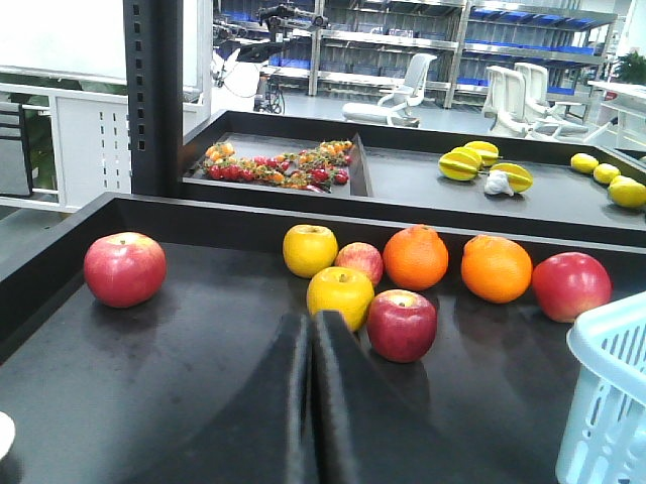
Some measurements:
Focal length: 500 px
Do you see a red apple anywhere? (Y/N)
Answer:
Y
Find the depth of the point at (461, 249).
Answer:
78.7 cm
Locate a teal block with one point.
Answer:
not in this picture
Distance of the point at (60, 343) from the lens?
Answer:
55.4 cm
